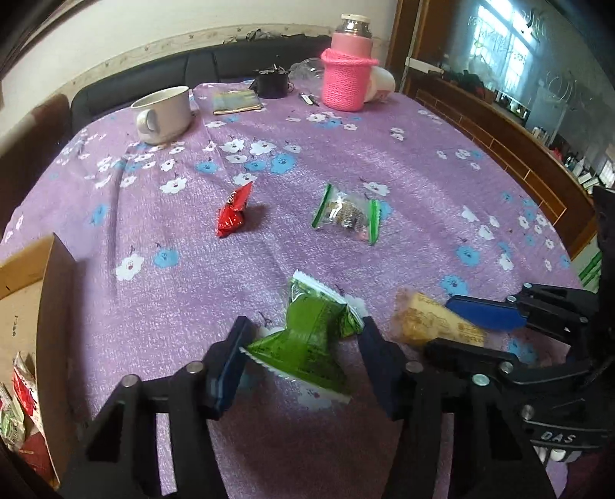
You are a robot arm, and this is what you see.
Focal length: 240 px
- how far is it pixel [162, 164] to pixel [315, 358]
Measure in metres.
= 0.243
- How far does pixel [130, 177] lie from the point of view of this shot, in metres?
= 0.193
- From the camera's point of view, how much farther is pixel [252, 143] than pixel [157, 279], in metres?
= 0.091
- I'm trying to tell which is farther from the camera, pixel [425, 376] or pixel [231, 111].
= pixel [231, 111]
